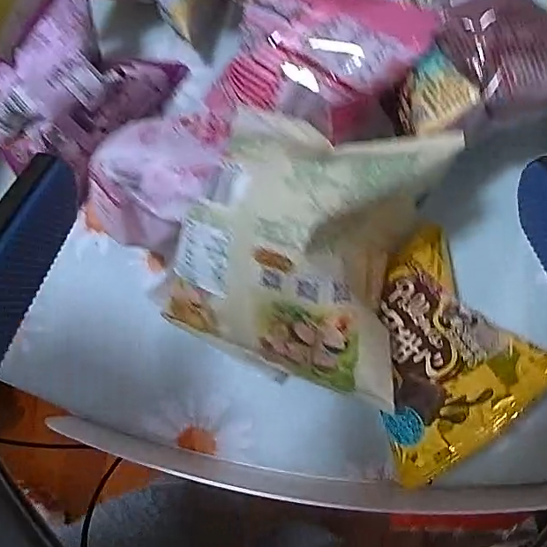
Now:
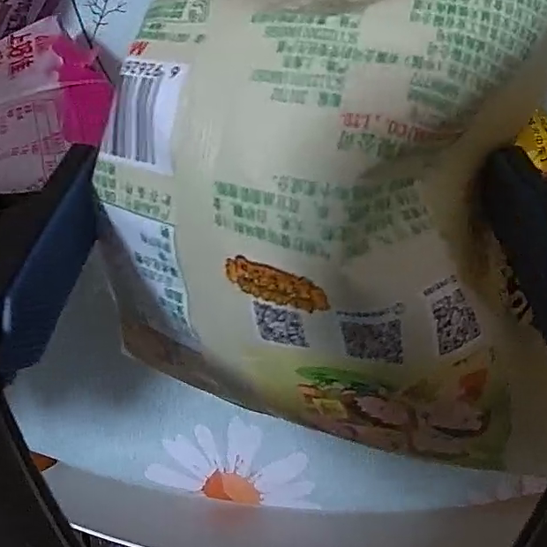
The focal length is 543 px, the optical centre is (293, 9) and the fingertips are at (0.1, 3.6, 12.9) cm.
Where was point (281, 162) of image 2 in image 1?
[287, 212]
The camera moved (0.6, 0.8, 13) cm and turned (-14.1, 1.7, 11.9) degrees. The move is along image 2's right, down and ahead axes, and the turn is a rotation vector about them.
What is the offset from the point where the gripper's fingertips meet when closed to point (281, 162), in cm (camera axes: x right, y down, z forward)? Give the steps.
Match in image 1: (287, 212)
Lens distortion: too large to triangulate
Estimated depth: about 7.6 cm
Right of the camera = (x - centre x) * depth / focal length = (281 - 293) * 7.6 / 543 = -0.2 cm
Down from the camera = (y - centre y) * depth / focal length = (162 - 9) * 7.6 / 543 = 2.1 cm
From the fingertips = (right, down, depth) - fingertips = (-0.2, 2.1, 7.6) - (0.1, 3.6, 12.9) = (-0.3, -1.5, -5.3) cm
Would closing now pinch that exact spot? no
